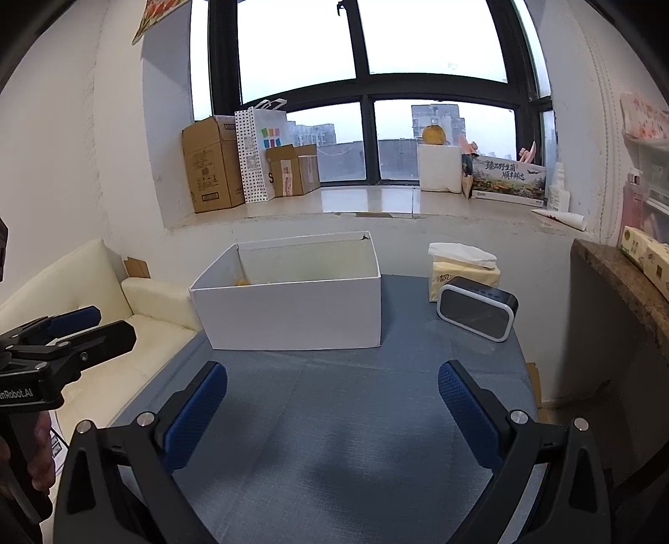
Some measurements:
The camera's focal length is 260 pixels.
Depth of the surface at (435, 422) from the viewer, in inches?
10.0in
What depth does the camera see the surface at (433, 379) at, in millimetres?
314mm
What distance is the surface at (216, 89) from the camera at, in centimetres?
96.0cm
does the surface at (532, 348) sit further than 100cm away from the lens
No
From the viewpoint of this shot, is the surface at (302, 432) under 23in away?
Yes
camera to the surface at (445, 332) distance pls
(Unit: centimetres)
39.2cm
